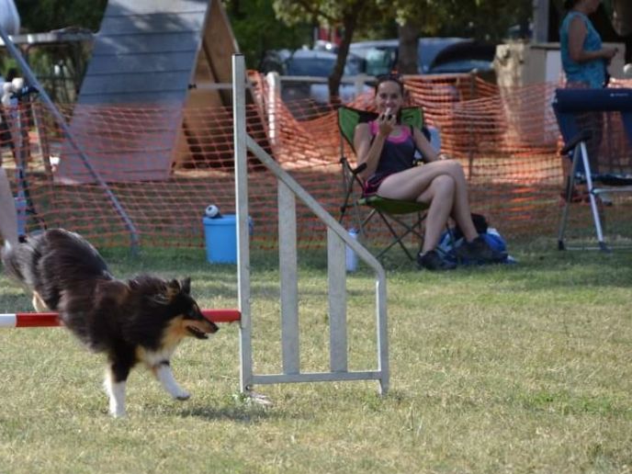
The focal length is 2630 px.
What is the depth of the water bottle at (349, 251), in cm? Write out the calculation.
Edges: (351, 228), (352, 272)
Real span ≈ 31.7 cm
Span in the image = √((352 - 351)² + (272 - 228)²) = 44 px
Depth = focal length × real span / span in the image = 2630 × 31.7 / 44 = 1894.8 cm
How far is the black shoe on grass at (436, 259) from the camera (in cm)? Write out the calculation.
Edges: (417, 263), (454, 263)
Real span ≈ 25.8 cm
Span in the image = 454 - 417 = 37 px
Depth = focal length × real span / span in the image = 2630 × 25.8 / 37 = 1833.9 cm
